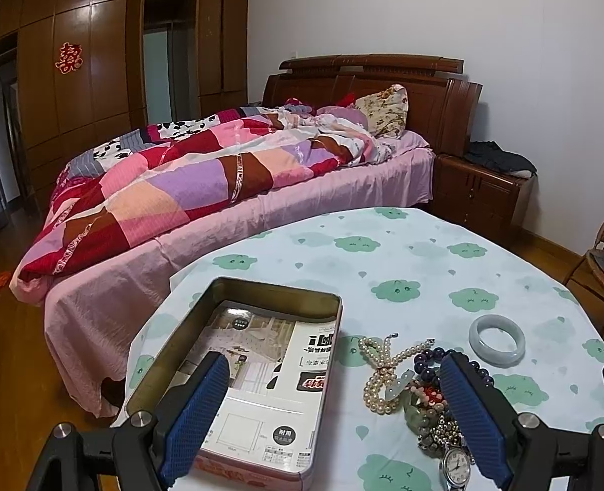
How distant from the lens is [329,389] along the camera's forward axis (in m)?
0.27

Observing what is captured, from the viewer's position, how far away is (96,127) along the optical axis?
2408 mm

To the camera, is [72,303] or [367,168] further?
[367,168]

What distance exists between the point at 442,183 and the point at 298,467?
170.9 cm

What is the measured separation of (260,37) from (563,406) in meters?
3.78

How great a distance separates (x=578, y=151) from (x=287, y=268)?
1.82 metres

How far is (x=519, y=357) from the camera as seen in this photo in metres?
0.27

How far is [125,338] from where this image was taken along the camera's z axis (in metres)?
0.78

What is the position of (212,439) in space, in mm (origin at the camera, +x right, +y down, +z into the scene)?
(-79, 157, 210)

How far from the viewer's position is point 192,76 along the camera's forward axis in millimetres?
2879

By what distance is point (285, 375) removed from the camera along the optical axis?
27.6 centimetres

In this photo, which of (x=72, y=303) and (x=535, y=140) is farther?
(x=535, y=140)

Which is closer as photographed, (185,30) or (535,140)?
(535,140)

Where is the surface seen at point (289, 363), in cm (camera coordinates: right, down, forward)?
(-1.4, 11.6, 29.1)

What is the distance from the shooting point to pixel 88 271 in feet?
2.31

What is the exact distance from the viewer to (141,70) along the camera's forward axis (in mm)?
2299

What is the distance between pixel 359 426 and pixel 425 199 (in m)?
1.62

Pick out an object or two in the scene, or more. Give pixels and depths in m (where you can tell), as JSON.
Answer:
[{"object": "open tin box", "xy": [240, 378], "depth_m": 0.273}, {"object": "wooden nightstand", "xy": [480, 188], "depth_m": 1.426}, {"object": "dark purple bead bracelet", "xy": [422, 357]}, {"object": "pale jade bangle", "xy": [498, 340]}, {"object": "pearl necklace", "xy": [380, 378]}, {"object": "silver wristwatch", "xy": [455, 470], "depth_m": 0.168}]
